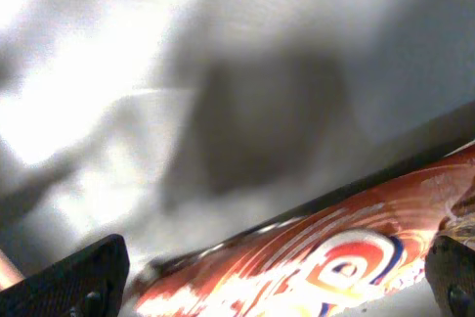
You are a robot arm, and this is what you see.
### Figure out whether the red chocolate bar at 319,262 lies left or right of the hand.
right

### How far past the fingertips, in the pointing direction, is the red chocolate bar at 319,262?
approximately 0.9 centimeters

